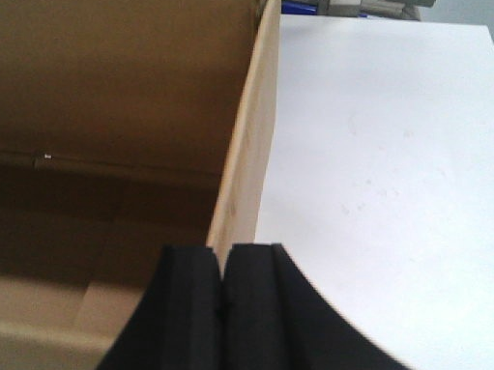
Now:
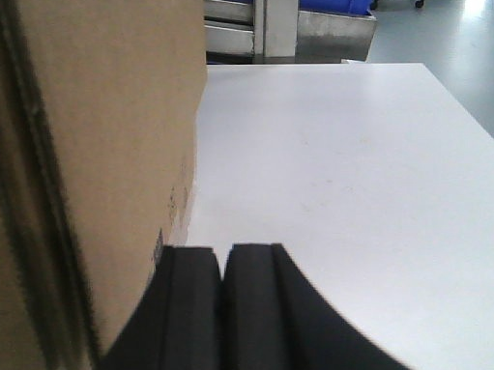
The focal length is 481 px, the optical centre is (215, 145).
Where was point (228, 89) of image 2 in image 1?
[290, 51]
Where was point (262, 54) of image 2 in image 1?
[327, 0]
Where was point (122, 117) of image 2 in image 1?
hidden
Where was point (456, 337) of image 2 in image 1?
[440, 347]
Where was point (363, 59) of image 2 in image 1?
[431, 5]
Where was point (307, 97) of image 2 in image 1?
[365, 68]
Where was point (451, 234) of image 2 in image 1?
[461, 251]
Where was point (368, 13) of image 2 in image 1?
out of view
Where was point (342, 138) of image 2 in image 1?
[389, 129]
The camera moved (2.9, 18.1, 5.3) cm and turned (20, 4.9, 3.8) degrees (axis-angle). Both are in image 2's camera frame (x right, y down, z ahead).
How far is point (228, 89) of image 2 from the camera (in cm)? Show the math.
Match in image 1: (290, 51)
Lens distortion: small
With the camera's turn undone = (290, 51) rotated by (-20, -4.9, -3.8) degrees = (247, 217)
Disparity in y = 217 − 89 = 128 px
Pixels from centre = 217 − 145 = 72 px
Depth = (focal length × move down − pixels from centre × move ahead) ÷ disparity = (481 × 18.1 − 72 × 5.3) ÷ 128 = (8706.1 − 381.6) ÷ 128 = 8324.5 ÷ 128 = 65.0 cm
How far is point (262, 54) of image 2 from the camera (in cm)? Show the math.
Match in image 1: (327, 0)
Lens distortion: small
With the camera's turn undone = (327, 0) rotated by (-20, -4.9, -3.8) degrees = (276, 168)
Disparity in y = 168 − 54 = 114 px
Pixels from centre = 168 − 145 = 23 px
Depth = (focal length × move down − pixels from centre × move ahead) ÷ disparity = (481 × 18.1 − 23 × 5.3) ÷ 114 = (8706.1 − 121.9) ÷ 114 = 8584.2 ÷ 114 = 75.3 cm
